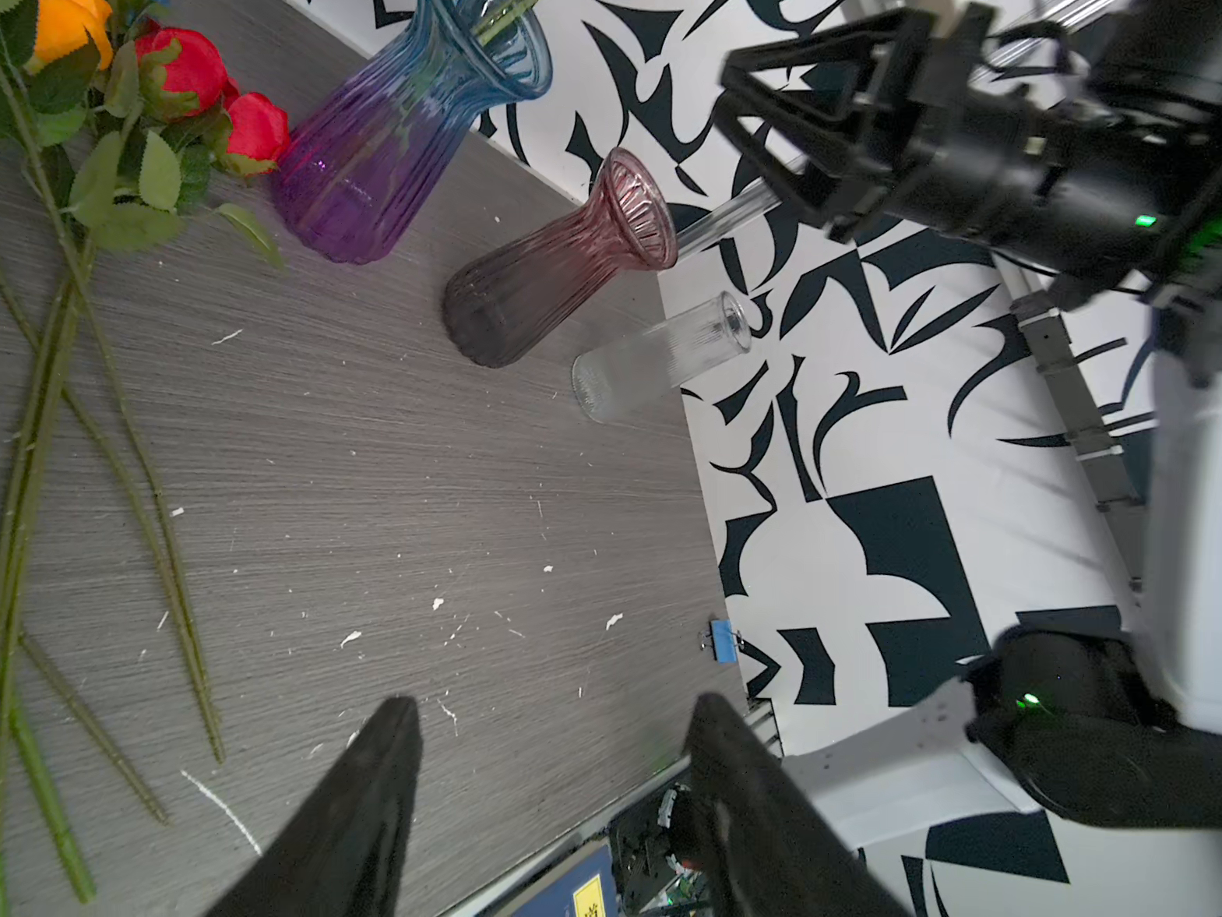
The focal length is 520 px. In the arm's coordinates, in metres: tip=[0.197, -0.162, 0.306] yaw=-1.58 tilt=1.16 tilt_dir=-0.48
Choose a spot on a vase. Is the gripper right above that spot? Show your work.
Vase: pixel (371, 149)
Going straight down, the gripper lands at: (141, 728)
Error right in the picture: about 0.008 m
Error up in the picture: about 0.331 m
Picture right, in the arm's axes = (cos(yaw), sin(yaw)) = (cos(-1.58), sin(-1.58)) = (-0.009, -1.000)
Picture up, in the arm's axes = (-sin(yaw), cos(yaw)) = (1.000, -0.009)
Move = error right * picture right + error up * picture up = 0.008 * (-0.009, -1.000) + 0.331 * (1.000, -0.009) = (0.331, -0.011) m
Target = tip + move = (0.197, -0.162) + (0.331, -0.011) = (0.528, -0.173) m
Distance to move = sqrt(0.331^2 + (-0.011)^2) = 0.331 m
Lined up (within 0.02 m)? 0.331 >= 0.02, so no
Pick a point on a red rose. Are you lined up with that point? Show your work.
Red rose: pixel (184, 77)
Going straight down, the gripper lands at: (141, 728)
Error right in the picture: about -0.096 m, ignoring height (the point only appears right of the landing spot because of the viewpoint)
Error up in the picture: about 0.351 m
Picture right, in the arm's axes = (cos(yaw), sin(yaw)) = (cos(-1.58), sin(-1.58)) = (-0.009, -1.000)
Picture up, in the arm's axes = (-sin(yaw), cos(yaw)) = (1.000, -0.009)
Move = error right * picture right + error up * picture up = -0.096 * (-0.009, -1.000) + 0.351 * (1.000, -0.009) = (0.352, 0.093) m
Target = tip + move = (0.197, -0.162) + (0.352, 0.093) = (0.549, -0.069) m
Distance to move = sqrt(0.352^2 + 0.093^2) = 0.364 m
Lined up (within 0.02 m)? 0.364 >= 0.02, so no
